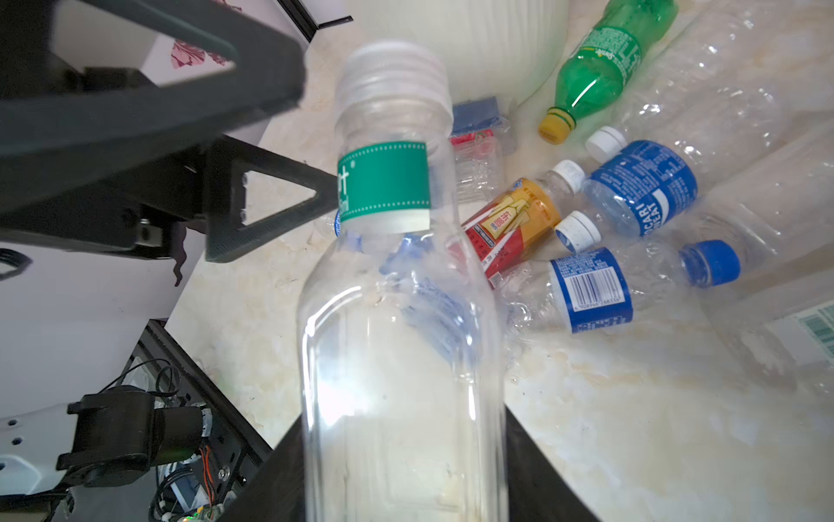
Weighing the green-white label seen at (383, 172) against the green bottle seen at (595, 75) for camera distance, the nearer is the green-white label.
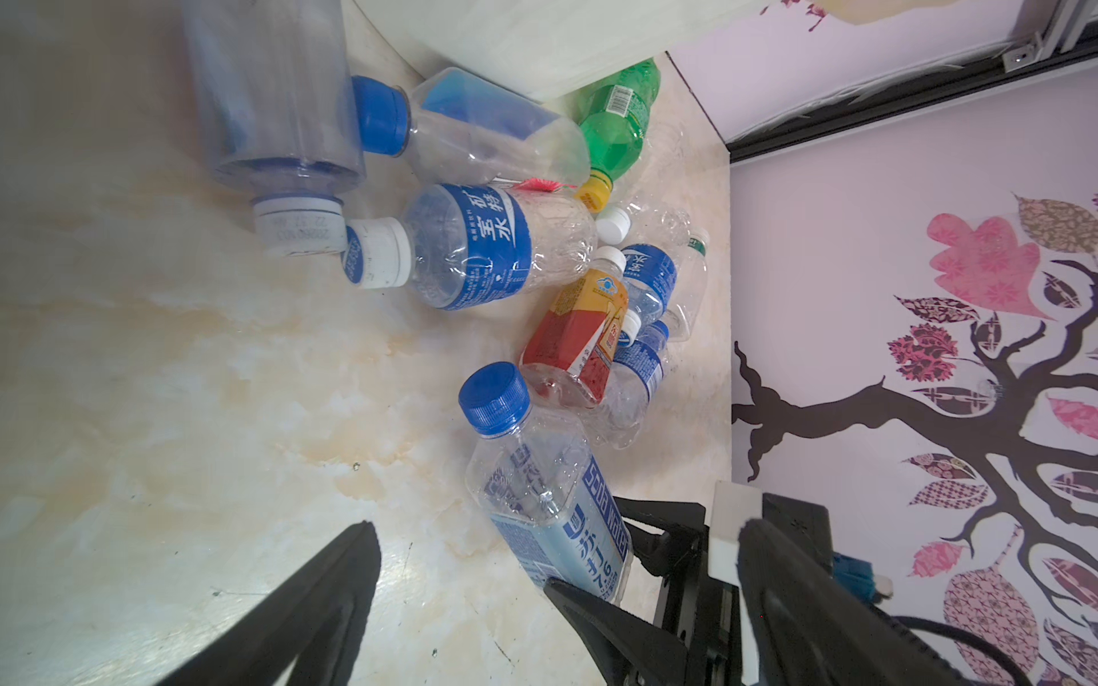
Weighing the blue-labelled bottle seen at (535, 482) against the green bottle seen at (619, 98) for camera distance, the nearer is the blue-labelled bottle.
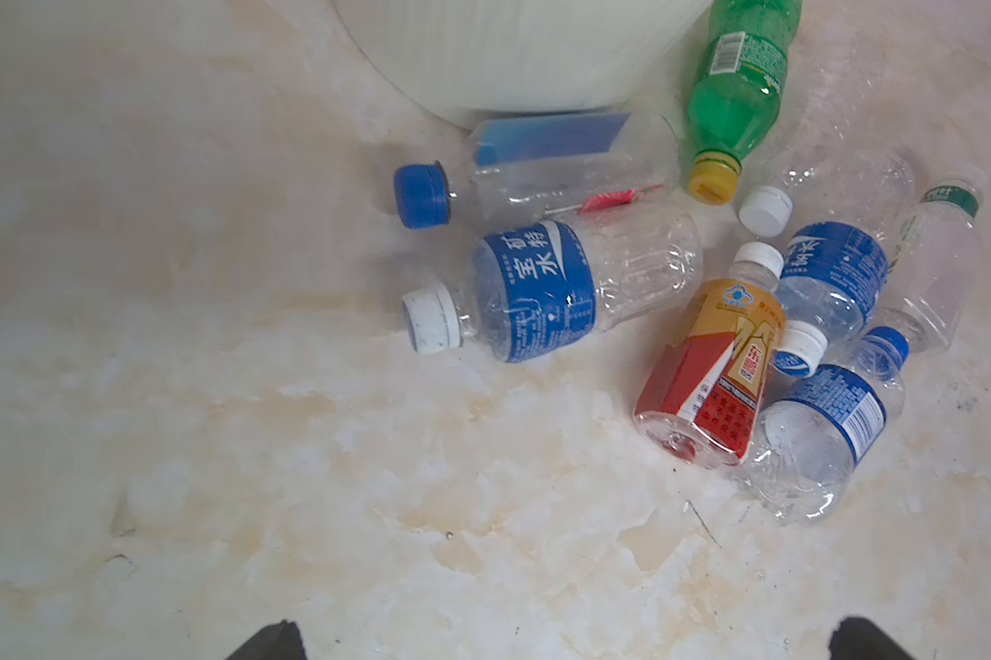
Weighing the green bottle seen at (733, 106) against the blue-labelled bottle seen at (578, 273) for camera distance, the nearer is the blue-labelled bottle.
